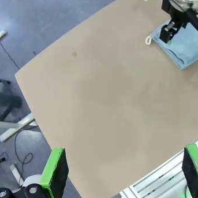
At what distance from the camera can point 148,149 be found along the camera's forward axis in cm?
64.7

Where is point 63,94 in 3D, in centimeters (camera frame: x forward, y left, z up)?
(75.4, 12.8, 1.6)

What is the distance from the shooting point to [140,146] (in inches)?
25.79

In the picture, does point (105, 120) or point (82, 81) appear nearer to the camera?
point (105, 120)

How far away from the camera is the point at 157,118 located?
65.7 cm

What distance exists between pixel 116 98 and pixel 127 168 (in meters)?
0.235

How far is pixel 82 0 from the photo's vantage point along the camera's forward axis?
1871 millimetres

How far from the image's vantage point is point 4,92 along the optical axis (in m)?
1.877

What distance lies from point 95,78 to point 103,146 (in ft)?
0.776

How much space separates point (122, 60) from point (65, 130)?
1.043ft

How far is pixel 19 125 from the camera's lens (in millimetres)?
1728

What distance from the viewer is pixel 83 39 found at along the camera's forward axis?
0.775 metres

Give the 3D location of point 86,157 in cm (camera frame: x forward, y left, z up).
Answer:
(69.3, 4.4, -19.7)

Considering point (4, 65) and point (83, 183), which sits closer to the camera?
point (83, 183)

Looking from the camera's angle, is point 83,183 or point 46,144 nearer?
point 83,183

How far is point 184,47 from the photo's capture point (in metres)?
0.673

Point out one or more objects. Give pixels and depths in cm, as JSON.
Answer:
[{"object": "blue-grey towel", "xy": [183, 44], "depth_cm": 67.6}]

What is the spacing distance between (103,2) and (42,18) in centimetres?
62.7
